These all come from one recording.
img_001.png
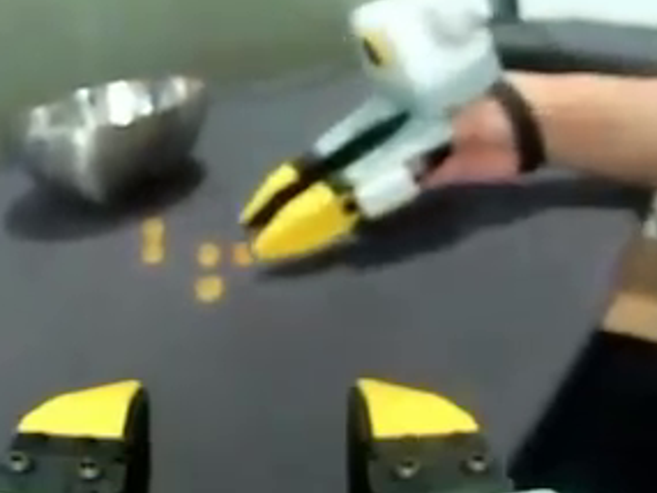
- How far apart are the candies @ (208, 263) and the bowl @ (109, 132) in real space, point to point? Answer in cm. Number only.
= 12.5
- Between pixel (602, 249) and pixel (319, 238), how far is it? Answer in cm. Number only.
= 18.8
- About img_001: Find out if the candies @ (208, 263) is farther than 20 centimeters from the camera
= yes
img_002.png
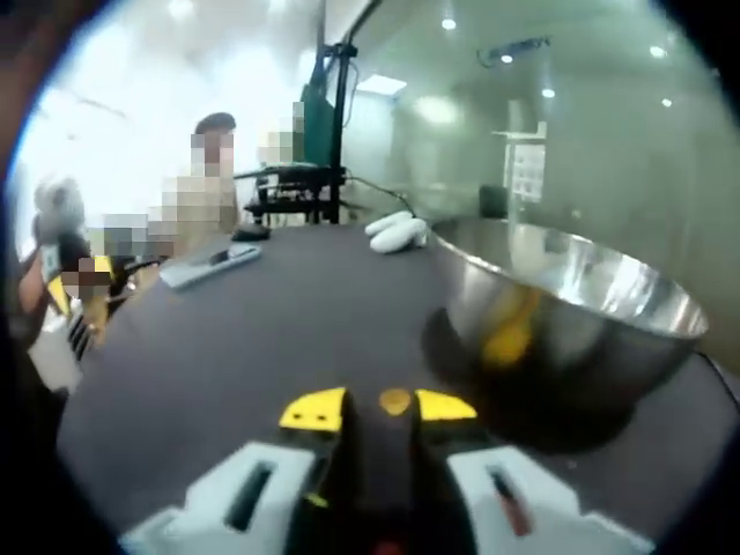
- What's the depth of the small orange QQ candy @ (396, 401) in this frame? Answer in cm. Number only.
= 12.7
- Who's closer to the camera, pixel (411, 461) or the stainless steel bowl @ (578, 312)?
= stainless steel bowl @ (578, 312)
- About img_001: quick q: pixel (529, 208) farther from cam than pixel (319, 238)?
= yes
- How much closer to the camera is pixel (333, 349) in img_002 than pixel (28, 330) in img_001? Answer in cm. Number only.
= 8.7
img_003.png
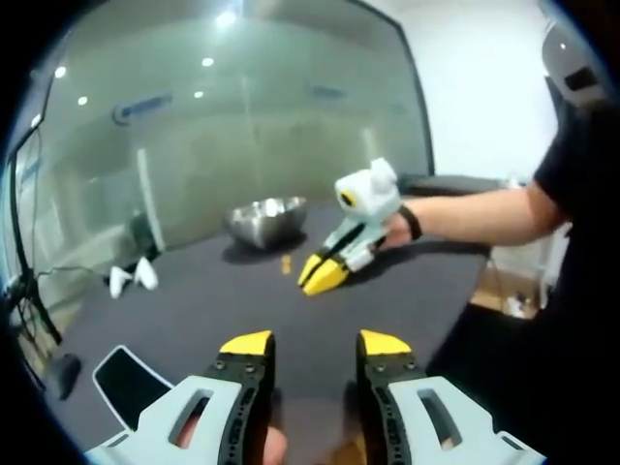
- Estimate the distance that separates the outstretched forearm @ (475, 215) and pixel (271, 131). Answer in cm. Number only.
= 74.3
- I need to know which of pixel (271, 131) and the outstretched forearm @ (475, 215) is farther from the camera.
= pixel (271, 131)
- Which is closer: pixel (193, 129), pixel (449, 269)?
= pixel (449, 269)
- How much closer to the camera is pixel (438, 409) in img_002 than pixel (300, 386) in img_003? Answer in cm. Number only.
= 5.5
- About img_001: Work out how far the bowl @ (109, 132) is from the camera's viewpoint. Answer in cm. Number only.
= 32.9
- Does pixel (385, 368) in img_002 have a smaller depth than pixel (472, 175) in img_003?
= yes
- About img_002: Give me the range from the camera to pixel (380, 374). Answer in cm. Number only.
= 14.8
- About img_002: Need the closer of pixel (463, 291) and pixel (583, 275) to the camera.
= pixel (463, 291)
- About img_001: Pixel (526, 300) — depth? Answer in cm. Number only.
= 25.8
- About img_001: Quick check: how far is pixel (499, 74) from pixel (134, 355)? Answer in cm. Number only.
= 27.6
